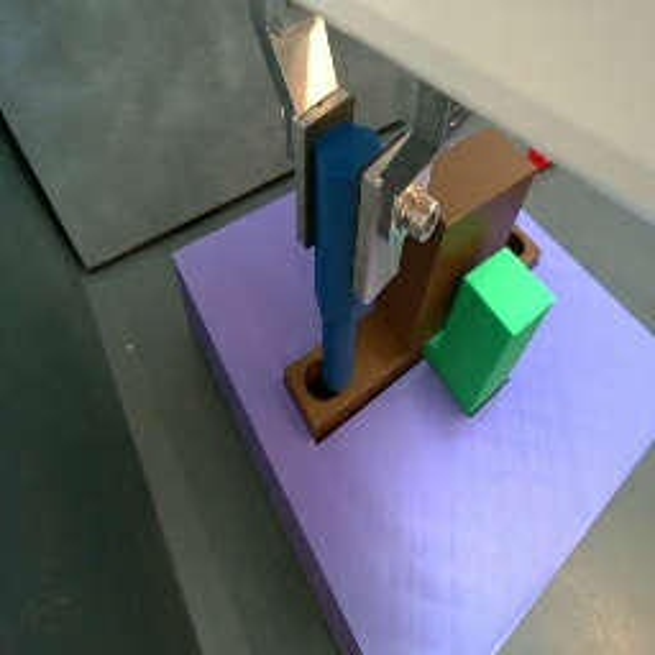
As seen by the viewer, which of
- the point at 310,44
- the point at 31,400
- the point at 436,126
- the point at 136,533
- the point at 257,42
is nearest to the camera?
the point at 436,126

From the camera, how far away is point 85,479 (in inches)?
7.32

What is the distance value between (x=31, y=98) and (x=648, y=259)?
1.672 ft

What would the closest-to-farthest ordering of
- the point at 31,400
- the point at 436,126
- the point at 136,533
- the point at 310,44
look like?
the point at 436,126
the point at 310,44
the point at 31,400
the point at 136,533

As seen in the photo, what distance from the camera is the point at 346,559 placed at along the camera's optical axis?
6.93 inches

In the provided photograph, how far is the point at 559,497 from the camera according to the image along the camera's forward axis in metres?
0.194

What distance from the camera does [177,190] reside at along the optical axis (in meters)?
0.331

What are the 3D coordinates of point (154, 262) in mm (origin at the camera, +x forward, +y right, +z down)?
(322, -133, -41)

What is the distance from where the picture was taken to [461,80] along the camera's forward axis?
69 millimetres

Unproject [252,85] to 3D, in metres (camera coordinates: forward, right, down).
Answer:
(0.349, -0.059, -0.161)

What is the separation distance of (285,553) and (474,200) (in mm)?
170

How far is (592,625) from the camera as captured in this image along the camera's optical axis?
21.8cm

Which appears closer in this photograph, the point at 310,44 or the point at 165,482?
the point at 310,44

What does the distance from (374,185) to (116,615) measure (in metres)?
0.160

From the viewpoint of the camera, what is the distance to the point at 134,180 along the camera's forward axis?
315 mm

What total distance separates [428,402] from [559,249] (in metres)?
0.144

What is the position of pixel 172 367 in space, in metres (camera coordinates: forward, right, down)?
(0.278, -0.102, 0.019)

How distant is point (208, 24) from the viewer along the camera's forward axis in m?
0.328

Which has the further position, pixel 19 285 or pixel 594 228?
pixel 594 228

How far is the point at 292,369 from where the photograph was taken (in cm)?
21.0

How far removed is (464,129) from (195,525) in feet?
1.306

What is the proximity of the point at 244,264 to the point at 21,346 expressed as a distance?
120 mm

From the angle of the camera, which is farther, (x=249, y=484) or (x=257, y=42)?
(x=257, y=42)
